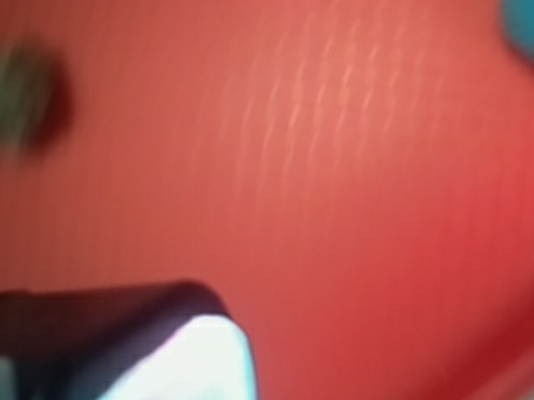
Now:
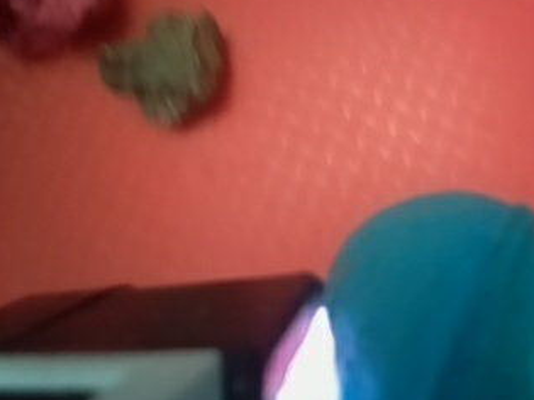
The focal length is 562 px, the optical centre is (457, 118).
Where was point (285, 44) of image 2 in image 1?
[115, 46]
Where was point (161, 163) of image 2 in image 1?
[30, 183]
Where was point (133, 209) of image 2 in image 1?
[15, 231]
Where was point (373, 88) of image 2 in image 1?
[206, 68]
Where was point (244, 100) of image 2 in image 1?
[90, 108]
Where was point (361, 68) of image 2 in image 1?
[191, 52]
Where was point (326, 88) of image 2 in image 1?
[162, 79]
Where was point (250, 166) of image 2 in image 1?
[108, 168]
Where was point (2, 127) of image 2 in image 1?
out of view
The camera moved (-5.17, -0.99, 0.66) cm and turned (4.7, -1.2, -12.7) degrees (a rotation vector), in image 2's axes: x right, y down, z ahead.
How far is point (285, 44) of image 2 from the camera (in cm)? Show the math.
In image 1: (115, 46)
Lens distortion: too large to triangulate
Depth: about 19.4 cm
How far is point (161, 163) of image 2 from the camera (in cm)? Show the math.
In image 1: (30, 183)
Lens distortion: too large to triangulate
Depth: about 18.5 cm
